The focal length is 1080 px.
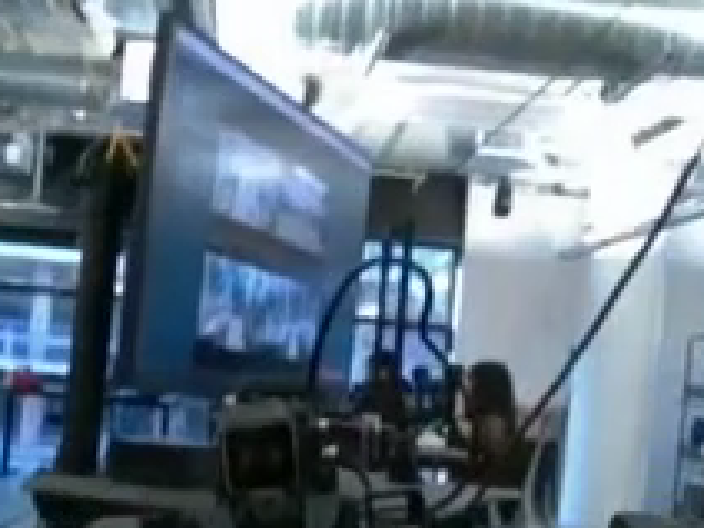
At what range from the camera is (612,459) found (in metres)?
5.814

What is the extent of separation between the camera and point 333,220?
5.558 ft

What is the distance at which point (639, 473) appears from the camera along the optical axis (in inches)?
226.72

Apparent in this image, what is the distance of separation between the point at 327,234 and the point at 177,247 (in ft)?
1.467

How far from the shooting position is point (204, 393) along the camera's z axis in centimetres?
131.1

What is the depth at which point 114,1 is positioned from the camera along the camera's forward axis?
15.656ft

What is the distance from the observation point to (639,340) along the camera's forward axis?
232.92 inches

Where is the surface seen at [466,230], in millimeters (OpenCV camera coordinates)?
(604, -165, 5910)

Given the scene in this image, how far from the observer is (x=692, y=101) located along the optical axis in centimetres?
543.6

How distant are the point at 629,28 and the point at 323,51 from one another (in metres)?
1.314

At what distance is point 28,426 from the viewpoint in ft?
18.920

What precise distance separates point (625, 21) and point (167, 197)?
3.796 metres

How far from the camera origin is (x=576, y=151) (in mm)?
6026

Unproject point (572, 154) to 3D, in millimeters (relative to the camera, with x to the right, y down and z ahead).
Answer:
(1183, -578, 6020)

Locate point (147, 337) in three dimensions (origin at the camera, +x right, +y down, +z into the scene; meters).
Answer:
(-0.231, 0.083, 1.197)

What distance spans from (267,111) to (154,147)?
29.6cm
